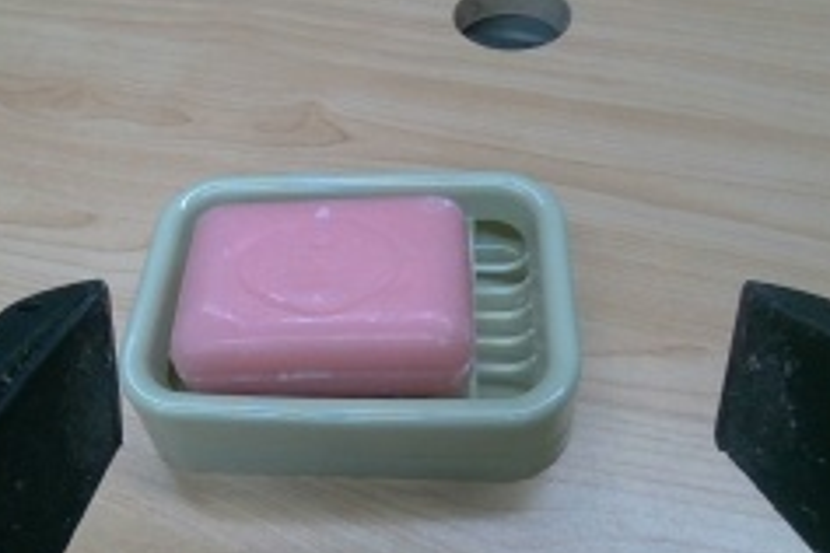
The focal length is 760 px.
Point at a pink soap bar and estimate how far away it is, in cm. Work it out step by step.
Position in the image: (323, 295)
Edge pixels: (180, 297), (471, 297)
Span in the image = 471 - 180 = 291 px
Actual span ≈ 7.6 cm
Depth = focal length × actual span / span in the image = 760 × 7.6 / 291 = 19.8 cm
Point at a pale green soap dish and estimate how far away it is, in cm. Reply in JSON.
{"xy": [351, 435], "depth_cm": 19.4}
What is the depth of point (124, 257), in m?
0.270
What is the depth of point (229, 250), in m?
0.208
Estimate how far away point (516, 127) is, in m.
0.290
